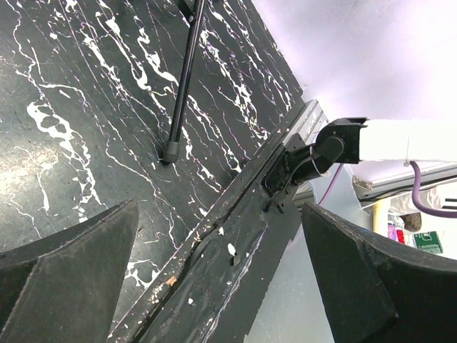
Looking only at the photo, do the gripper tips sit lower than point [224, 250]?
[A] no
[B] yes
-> A
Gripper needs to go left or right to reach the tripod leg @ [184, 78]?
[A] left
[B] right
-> A
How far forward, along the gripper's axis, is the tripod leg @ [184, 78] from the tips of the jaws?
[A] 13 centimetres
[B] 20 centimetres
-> B
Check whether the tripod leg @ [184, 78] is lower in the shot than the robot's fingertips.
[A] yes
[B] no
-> B
